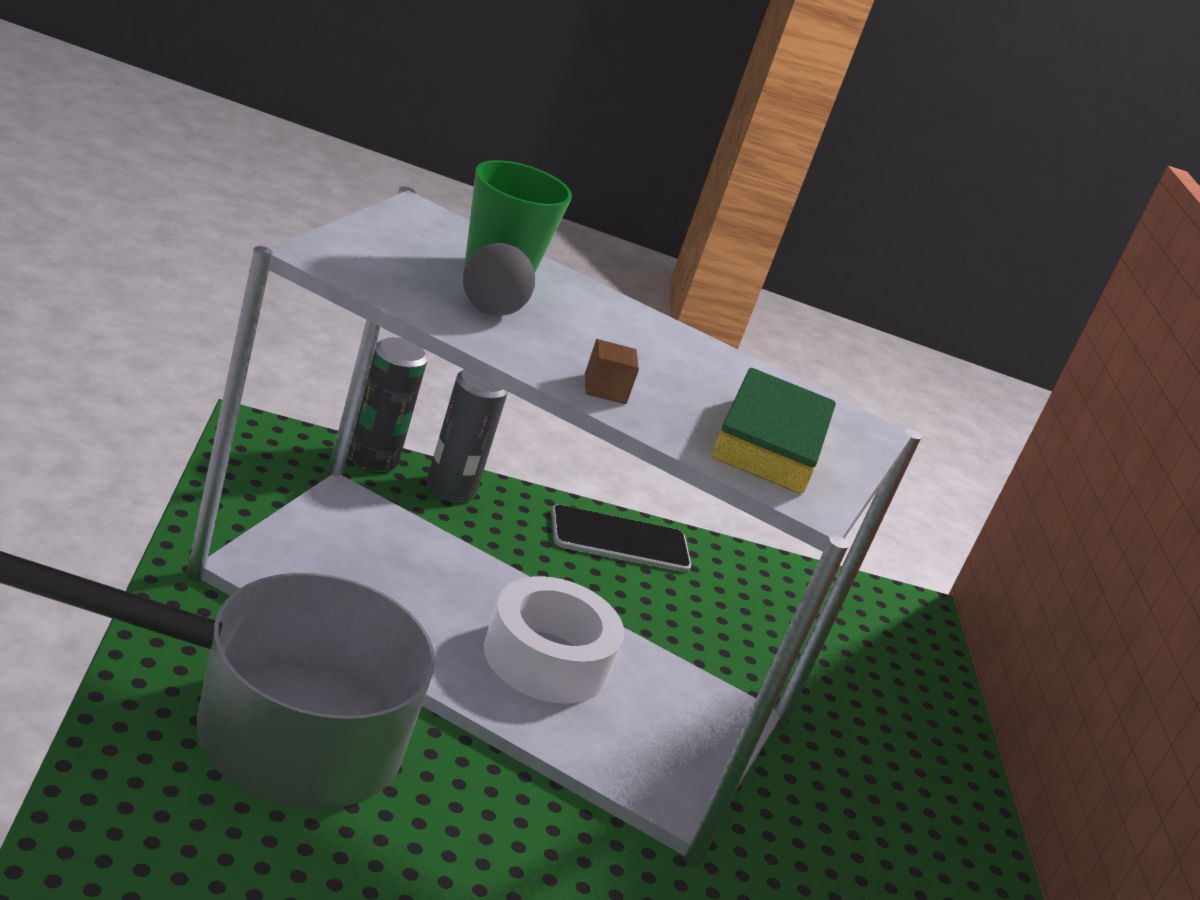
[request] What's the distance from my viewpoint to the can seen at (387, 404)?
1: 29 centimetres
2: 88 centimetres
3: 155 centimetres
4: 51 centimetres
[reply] 3: 155 centimetres
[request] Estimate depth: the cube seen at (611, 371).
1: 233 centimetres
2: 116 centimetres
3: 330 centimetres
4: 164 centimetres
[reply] 2: 116 centimetres
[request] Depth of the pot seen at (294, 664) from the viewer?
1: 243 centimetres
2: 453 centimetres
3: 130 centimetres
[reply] 3: 130 centimetres
